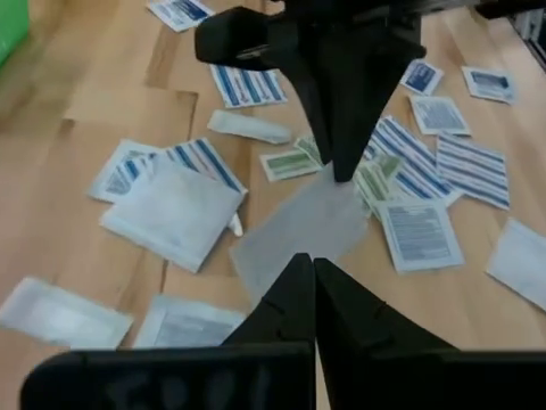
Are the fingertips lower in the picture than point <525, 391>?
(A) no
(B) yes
A
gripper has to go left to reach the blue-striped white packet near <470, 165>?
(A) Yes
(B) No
B
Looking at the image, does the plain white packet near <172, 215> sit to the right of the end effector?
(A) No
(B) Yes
A
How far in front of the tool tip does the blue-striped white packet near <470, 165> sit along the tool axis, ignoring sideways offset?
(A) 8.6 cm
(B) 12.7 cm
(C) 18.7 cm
C
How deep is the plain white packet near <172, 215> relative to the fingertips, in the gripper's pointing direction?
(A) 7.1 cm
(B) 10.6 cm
B
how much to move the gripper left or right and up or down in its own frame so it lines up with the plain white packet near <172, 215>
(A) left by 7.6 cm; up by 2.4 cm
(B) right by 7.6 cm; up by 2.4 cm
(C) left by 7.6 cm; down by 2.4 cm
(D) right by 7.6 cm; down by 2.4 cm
C
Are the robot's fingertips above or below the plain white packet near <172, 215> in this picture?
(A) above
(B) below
B
